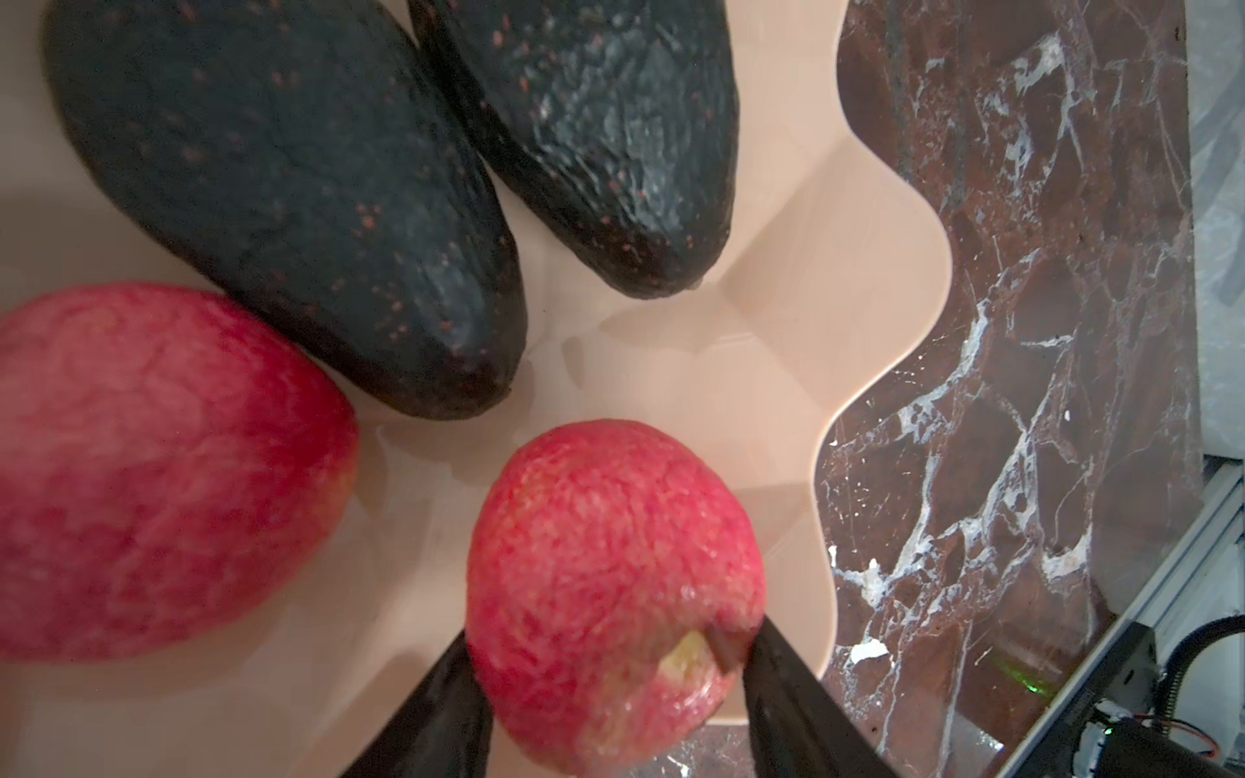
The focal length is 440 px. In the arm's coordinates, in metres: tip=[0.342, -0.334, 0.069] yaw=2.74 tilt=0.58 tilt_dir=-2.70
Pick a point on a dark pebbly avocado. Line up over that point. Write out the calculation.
Dark pebbly avocado: pixel (261, 125)
Going straight down, the gripper lands at: (616, 639)
Error right in the image: about -0.058 m
Error up in the image: about 0.087 m
Image right, in the arm's axes = (cos(yaw), sin(yaw)) = (cos(2.74), sin(2.74)) = (-0.920, 0.391)
Image up, in the arm's axes = (-sin(yaw), cos(yaw)) = (-0.391, -0.920)
Move = error right * image right + error up * image up = -0.058 * (-0.920, 0.391) + 0.087 * (-0.391, -0.920) = (0.019, -0.103) m
Goal = tip + move = (0.342, -0.334) + (0.019, -0.103) = (0.361, -0.437) m
Distance to move = sqrt(0.019^2 + (-0.103)^2) = 0.105 m
Lined up already (within 0.02 m)? 0.105 >= 0.02, so no
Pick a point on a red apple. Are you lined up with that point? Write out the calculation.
Red apple: pixel (616, 574)
Going straight down, the gripper lands at: (616, 639)
Error right in the image: about -0.011 m
Error up in the image: about 0.025 m
Image right, in the arm's axes = (cos(yaw), sin(yaw)) = (cos(2.74), sin(2.74)) = (-0.920, 0.391)
Image up, in the arm's axes = (-sin(yaw), cos(yaw)) = (-0.391, -0.920)
Move = error right * image right + error up * image up = -0.011 * (-0.920, 0.391) + 0.025 * (-0.391, -0.920) = (0.000, -0.027) m
Goal = tip + move = (0.342, -0.334) + (0.000, -0.027) = (0.342, -0.361) m
Distance to move = sqrt(0.000^2 + (-0.027)^2) = 0.027 m
Lined up (within 0.02 m)? 0.027 >= 0.02, so no
